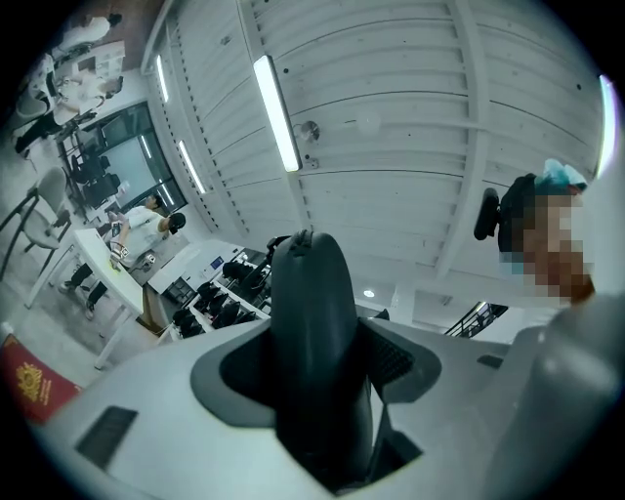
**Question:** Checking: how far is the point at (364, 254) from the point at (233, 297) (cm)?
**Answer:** Just about 184.6 cm.

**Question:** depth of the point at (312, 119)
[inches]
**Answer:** Looks like 50.3 in.

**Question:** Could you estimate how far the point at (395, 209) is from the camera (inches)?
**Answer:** About 60.4 in from the camera.

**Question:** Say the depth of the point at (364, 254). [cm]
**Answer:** The point at (364, 254) sits about 219.8 cm away.

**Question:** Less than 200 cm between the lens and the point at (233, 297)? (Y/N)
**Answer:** Y

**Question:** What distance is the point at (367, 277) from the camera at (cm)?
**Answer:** The depth is 194.8 cm.

